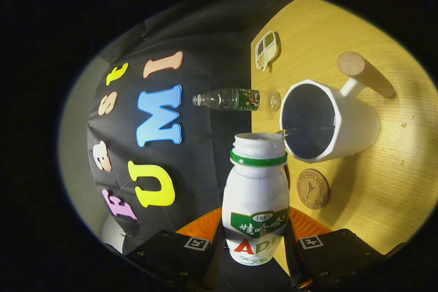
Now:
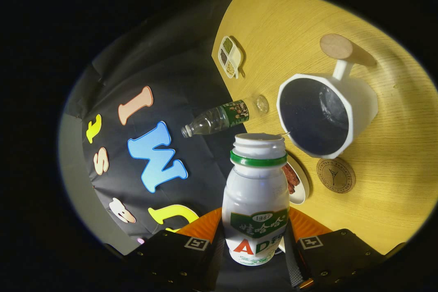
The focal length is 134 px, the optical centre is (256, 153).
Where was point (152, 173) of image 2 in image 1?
[149, 129]
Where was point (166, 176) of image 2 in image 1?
[160, 135]
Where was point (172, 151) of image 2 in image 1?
[176, 114]
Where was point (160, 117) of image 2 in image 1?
[180, 81]
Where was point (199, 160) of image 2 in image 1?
[196, 133]
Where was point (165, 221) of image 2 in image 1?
[139, 179]
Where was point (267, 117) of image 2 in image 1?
[274, 115]
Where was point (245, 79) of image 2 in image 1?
[270, 74]
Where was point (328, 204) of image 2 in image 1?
hidden
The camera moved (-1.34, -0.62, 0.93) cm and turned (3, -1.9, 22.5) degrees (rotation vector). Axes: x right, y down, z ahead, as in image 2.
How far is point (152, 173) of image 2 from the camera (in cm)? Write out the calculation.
Same point in image 1: (149, 129)
Lens distortion: too large to triangulate
Depth by eye ≈ 53.6 cm
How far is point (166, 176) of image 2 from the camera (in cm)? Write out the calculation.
Same point in image 1: (160, 135)
Lens distortion: too large to triangulate
Depth by eye ≈ 55.6 cm
